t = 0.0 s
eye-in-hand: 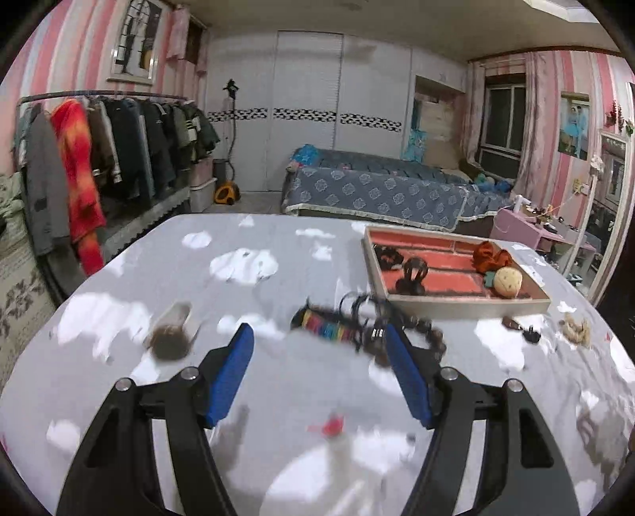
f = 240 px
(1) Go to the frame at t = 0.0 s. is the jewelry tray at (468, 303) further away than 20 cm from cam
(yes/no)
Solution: Yes
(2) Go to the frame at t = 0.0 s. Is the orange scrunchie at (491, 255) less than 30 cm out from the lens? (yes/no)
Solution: No
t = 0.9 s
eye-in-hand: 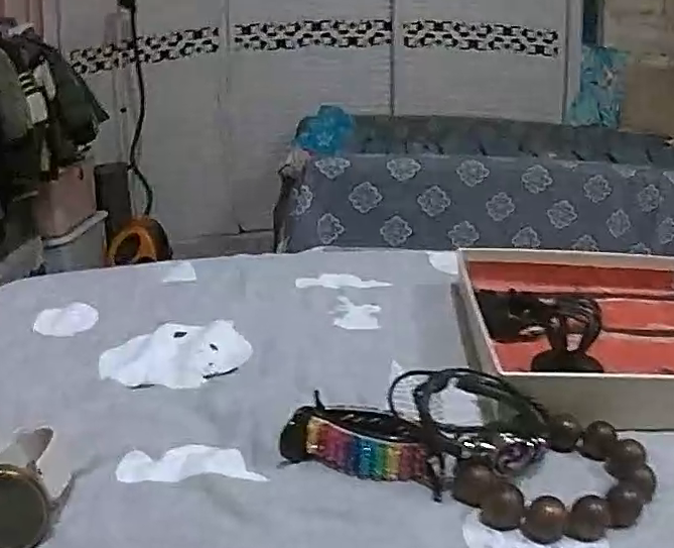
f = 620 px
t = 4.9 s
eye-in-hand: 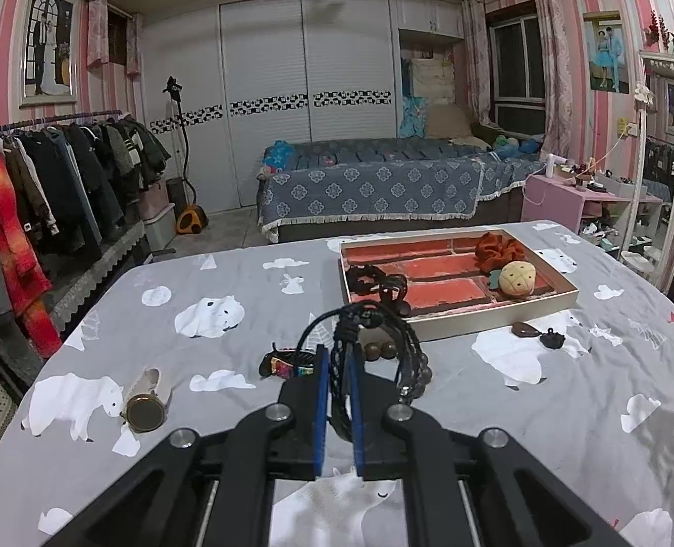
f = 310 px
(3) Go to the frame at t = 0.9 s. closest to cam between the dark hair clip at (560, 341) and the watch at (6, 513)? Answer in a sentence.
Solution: Comparing the dark hair clip at (560, 341) and the watch at (6, 513), the smaller distance from the camera belongs to the watch.
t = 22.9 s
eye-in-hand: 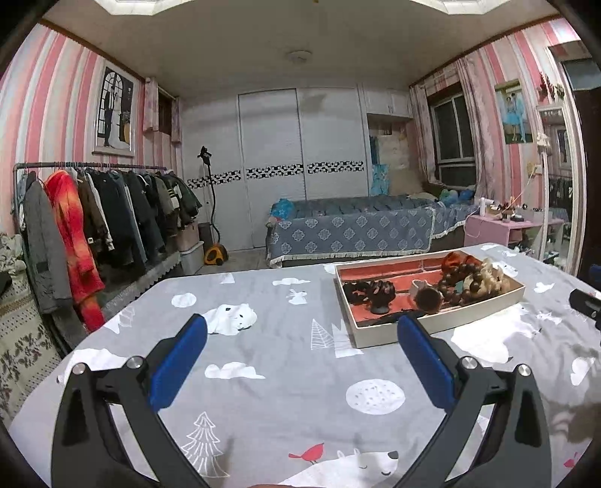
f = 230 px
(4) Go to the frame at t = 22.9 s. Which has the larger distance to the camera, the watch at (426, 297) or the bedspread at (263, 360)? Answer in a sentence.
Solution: Of the watch at (426, 297) and the bedspread at (263, 360), the one sitting further away is the watch.
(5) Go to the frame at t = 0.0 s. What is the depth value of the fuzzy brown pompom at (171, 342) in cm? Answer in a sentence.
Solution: The camera is separated from the fuzzy brown pompom at (171, 342) by 20.5 cm.
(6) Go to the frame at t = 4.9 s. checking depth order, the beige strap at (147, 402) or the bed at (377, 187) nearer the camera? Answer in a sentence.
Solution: Of the beige strap at (147, 402) and the bed at (377, 187), the lower depth value goes to the beige strap.
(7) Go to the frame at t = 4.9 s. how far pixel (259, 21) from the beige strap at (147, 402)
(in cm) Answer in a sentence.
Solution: Pixel (259, 21) and the beige strap at (147, 402) sit about 376.3 cm from each other.
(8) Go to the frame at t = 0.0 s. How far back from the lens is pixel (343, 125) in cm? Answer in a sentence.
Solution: The estimated depth of pixel (343, 125) from the camera is 306.9 cm.
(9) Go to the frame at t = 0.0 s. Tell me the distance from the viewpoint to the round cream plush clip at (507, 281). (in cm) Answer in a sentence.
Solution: The camera sees the round cream plush clip at (507, 281) at a depth of 32.4 cm.
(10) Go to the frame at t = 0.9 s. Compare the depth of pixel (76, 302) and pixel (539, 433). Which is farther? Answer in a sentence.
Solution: Measured from the camera, the farther of pixel (76, 302) and pixel (539, 433) is pixel (76, 302).
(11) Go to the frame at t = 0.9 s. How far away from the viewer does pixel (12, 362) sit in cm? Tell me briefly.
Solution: The range from the camera to pixel (12, 362) is 41.9 cm.
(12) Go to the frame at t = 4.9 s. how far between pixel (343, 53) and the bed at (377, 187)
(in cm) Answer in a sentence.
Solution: The distance from pixel (343, 53) to the bed at (377, 187) is 237.3 cm.
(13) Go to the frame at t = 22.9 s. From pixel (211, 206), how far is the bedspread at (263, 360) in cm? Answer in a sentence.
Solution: In the real scene, pixel (211, 206) and the bedspread at (263, 360) are separated by 348.0 cm, point to point.
